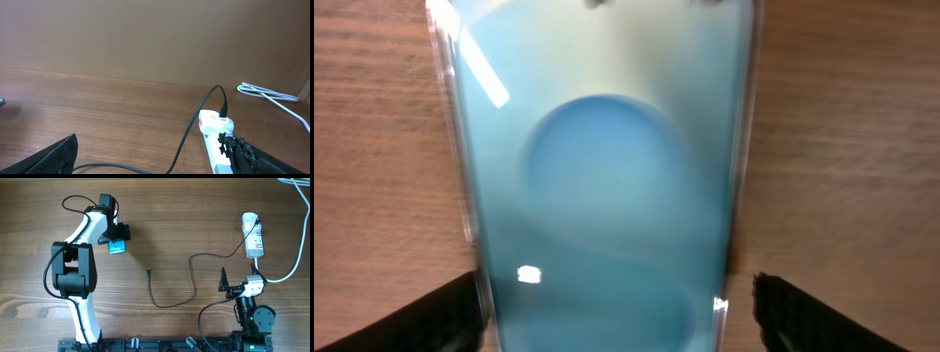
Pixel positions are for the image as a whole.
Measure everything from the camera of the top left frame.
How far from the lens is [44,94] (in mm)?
486

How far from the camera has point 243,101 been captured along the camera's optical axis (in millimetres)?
542

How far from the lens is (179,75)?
621 mm

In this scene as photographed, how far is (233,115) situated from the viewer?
1.520 ft

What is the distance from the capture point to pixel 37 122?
0.369 m

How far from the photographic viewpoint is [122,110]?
17.44 inches

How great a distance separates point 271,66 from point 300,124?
0.733 ft

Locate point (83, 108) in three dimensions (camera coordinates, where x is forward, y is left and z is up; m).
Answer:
(0.431, 0.191, -0.062)

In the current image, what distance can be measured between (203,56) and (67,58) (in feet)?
1.738

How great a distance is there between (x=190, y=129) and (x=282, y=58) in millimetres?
468

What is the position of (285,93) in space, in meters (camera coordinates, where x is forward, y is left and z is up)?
(0.621, -0.525, -0.028)

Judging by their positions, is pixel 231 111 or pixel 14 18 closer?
pixel 231 111

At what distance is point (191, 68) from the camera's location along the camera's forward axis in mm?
607

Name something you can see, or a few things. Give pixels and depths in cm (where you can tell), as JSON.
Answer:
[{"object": "socket", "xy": [215, 130], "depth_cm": 33.1}, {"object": "cable", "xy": [189, 125]}]

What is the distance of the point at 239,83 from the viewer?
0.619m

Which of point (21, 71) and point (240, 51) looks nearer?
point (240, 51)

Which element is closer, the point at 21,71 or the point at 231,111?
the point at 231,111

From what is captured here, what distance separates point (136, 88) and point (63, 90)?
244 millimetres
